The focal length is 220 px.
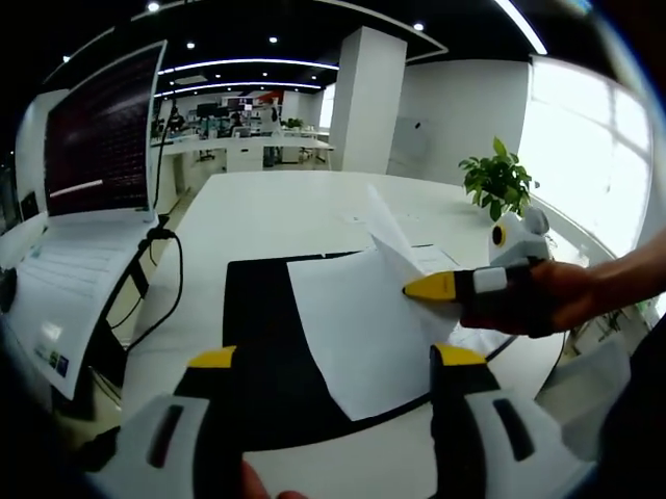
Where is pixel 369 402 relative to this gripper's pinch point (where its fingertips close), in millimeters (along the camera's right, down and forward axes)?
(35, 110, 80)

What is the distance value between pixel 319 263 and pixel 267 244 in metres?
0.124

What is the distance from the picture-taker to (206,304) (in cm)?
28.5

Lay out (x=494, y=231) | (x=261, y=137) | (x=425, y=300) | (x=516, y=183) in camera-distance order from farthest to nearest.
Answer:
(x=261, y=137) → (x=516, y=183) → (x=494, y=231) → (x=425, y=300)

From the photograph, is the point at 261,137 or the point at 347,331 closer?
the point at 347,331

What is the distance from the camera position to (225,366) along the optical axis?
77 mm

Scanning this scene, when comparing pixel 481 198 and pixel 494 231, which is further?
pixel 481 198

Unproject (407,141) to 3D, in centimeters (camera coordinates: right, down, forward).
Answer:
(118.7, -177.1, 316.5)

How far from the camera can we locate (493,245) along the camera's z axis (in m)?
0.216

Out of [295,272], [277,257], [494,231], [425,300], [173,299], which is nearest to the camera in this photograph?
[425,300]

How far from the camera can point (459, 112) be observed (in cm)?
219.6

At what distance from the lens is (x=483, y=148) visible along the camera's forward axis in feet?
6.669

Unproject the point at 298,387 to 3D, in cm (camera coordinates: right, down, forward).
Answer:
(-4.1, 15.4, 20.7)

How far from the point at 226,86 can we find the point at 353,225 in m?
7.266

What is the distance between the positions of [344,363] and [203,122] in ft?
19.310

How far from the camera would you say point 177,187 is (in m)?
2.527

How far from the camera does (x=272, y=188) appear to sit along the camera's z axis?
2.489ft

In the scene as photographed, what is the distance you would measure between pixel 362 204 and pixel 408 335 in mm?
519

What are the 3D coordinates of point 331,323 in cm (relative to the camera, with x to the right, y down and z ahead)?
(-0.5, 10.3, 29.1)

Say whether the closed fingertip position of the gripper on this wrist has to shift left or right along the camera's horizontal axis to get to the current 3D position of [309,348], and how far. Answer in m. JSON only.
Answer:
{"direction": "left", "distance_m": 0.036}

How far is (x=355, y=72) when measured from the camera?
6.911 ft

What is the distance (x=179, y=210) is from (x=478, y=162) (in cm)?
297.3

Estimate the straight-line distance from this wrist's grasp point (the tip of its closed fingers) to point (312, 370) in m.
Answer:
0.144

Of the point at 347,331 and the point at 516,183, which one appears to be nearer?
the point at 347,331

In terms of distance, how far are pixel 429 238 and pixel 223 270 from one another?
511 mm

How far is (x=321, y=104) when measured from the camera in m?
6.118

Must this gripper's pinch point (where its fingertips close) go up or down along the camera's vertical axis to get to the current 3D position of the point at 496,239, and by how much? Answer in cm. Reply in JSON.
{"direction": "up", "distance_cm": 7.0}
